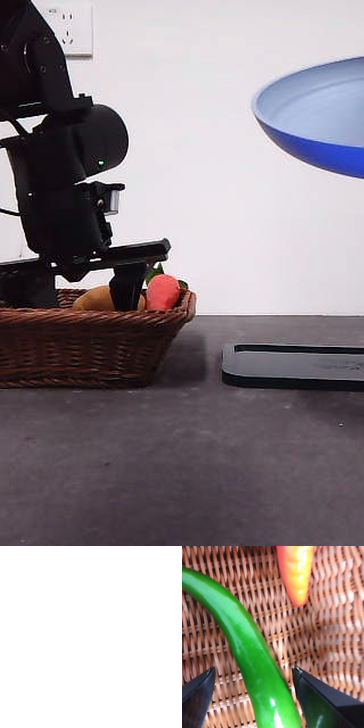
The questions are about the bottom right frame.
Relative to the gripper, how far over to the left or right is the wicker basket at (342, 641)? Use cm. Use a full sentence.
Laterally, the wicker basket at (342, 641) lies away from the gripper tips by 6.7 centimeters right.
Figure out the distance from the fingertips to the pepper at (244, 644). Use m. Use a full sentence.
The gap between the jaw tips and the pepper at (244, 644) is about 0.029 meters.
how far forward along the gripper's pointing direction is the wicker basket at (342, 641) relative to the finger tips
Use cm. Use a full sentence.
The wicker basket at (342, 641) lies ahead of the gripper tips, along the gripper axis, by 0.6 centimeters.
